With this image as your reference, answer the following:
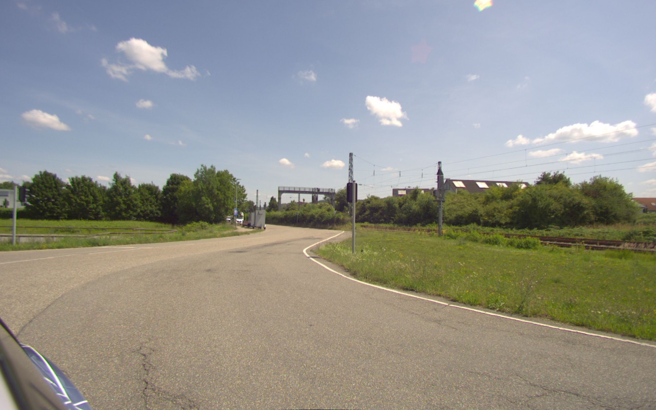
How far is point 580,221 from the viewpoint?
40721 millimetres

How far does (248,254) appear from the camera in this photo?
1347 cm

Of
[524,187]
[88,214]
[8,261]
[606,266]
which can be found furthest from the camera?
[88,214]

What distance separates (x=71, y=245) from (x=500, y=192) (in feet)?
182

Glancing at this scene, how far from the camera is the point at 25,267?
937 cm

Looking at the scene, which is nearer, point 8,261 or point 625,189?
point 8,261

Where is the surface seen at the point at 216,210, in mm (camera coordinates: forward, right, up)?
(59777, -18599, -1159)

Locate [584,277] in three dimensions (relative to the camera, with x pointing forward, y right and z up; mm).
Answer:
(9436, 7244, -1977)

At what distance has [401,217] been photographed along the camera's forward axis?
231 feet

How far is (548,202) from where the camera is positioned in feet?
139

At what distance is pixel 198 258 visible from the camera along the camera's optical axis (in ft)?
39.2

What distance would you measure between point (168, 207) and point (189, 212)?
16334 millimetres

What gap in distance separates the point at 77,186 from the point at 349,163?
56741 mm

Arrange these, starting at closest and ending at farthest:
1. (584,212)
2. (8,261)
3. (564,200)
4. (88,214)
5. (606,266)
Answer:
1. (8,261)
2. (606,266)
3. (584,212)
4. (564,200)
5. (88,214)

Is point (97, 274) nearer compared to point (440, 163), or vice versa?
point (97, 274)

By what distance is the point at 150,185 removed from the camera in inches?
3100

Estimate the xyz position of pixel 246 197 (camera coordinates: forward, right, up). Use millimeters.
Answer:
(68174, -15380, 1191)

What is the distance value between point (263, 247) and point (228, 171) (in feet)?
165

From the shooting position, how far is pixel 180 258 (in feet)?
38.7

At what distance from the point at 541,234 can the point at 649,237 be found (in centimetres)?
931

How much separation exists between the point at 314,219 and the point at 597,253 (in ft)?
134

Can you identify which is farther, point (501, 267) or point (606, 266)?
point (606, 266)

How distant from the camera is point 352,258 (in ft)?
38.9
